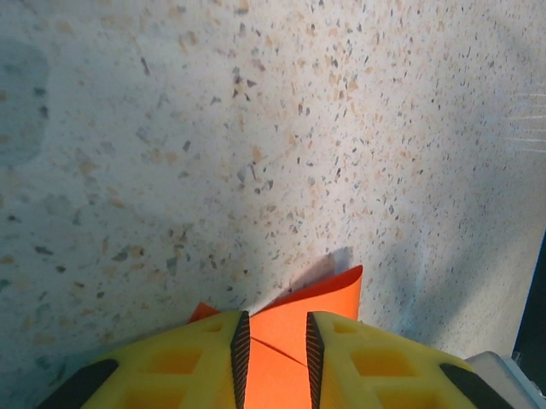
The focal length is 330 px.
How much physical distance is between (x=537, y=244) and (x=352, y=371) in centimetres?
55.4

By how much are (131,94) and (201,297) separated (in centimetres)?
5.1

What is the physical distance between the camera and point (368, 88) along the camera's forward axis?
0.373 feet

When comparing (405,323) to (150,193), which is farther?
(405,323)

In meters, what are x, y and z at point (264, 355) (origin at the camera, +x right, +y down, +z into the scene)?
(-0.003, 0.047, 0.103)

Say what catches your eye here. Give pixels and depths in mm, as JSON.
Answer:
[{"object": "sheet", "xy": [331, 296], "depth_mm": 116}]

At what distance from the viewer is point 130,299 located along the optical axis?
7.2cm

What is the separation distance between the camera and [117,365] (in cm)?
6.2

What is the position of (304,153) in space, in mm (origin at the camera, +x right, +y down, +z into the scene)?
(9, -15, 99)

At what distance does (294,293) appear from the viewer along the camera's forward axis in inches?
4.33

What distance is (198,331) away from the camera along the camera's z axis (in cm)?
7.5

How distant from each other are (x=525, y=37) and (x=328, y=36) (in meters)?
0.210

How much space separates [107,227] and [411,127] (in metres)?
0.124

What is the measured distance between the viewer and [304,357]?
0.117 m

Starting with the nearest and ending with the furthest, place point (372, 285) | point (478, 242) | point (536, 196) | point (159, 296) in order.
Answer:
1. point (159, 296)
2. point (372, 285)
3. point (478, 242)
4. point (536, 196)

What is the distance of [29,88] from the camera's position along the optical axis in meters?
0.052

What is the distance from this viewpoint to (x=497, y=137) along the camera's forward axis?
0.229 m

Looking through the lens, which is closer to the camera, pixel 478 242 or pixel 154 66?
pixel 154 66
